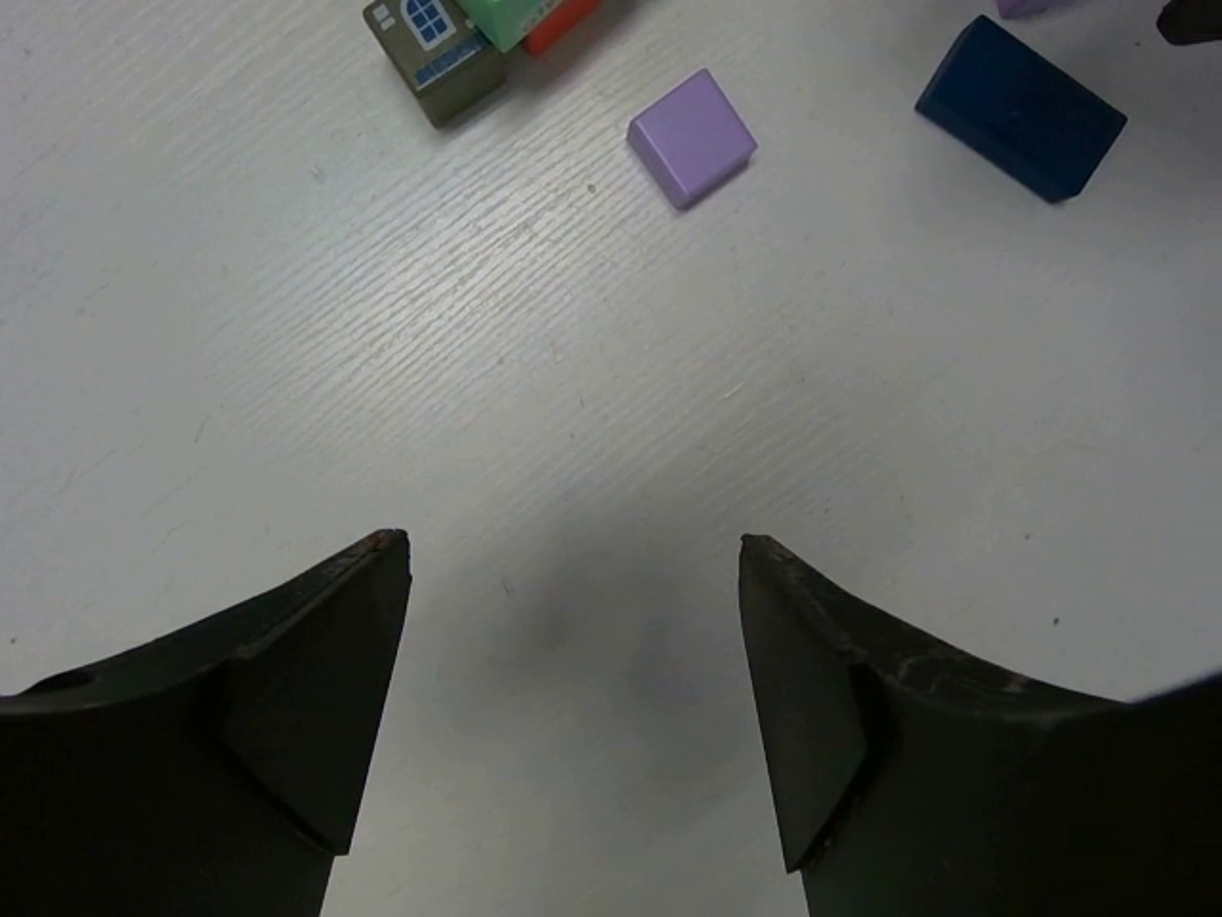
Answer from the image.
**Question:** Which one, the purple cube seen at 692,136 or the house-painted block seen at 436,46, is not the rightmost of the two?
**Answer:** the house-painted block

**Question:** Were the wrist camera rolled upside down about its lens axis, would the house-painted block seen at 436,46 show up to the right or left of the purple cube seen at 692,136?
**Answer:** right

